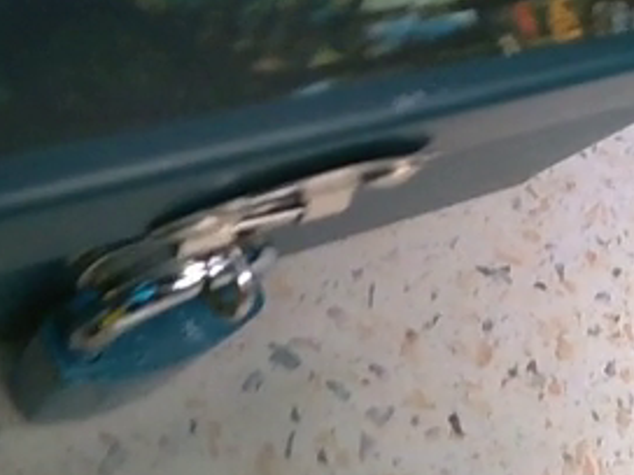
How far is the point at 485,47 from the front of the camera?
0.203 feet

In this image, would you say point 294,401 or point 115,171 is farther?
point 294,401

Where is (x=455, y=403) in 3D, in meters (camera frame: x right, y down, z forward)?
(0.021, 0.025, 0.139)

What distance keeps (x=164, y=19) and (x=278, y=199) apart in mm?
20

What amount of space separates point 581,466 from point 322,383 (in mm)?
47

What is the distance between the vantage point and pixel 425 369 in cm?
13.9

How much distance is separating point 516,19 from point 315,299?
76 millimetres

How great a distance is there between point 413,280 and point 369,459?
28 mm

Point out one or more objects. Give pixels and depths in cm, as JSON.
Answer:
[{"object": "padlock", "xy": [138, 331], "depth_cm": 9.2}]

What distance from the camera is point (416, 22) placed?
60 mm

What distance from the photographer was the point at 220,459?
4.82 inches

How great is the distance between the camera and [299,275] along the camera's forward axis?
0.441 feet

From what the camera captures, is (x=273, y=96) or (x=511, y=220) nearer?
(x=273, y=96)

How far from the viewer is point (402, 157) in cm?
7.0

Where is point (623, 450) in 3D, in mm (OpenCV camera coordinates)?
(51, 36, 150)

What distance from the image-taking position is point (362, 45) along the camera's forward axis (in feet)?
0.189

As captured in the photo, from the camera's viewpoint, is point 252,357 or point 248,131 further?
point 252,357

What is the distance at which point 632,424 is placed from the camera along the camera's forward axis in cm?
15.3
